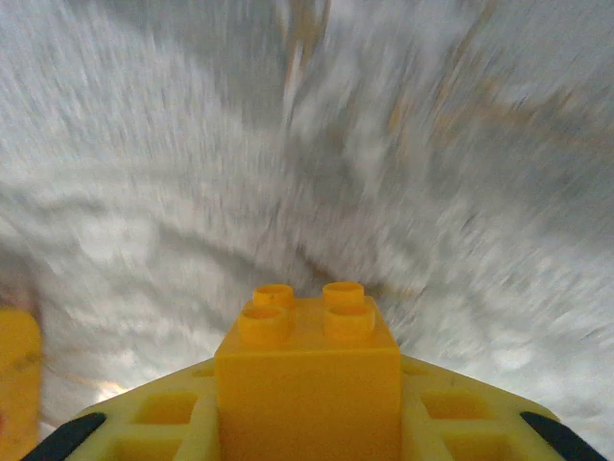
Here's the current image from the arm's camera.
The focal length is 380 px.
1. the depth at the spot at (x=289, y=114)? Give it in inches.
4.2 in
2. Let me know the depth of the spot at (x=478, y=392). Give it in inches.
2.7 in
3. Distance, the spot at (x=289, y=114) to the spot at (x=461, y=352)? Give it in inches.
3.5 in
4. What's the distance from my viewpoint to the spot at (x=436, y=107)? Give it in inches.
4.2 in
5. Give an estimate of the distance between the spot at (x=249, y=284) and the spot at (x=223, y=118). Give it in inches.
2.0 in
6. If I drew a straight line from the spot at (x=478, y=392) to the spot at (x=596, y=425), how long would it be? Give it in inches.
3.3 in
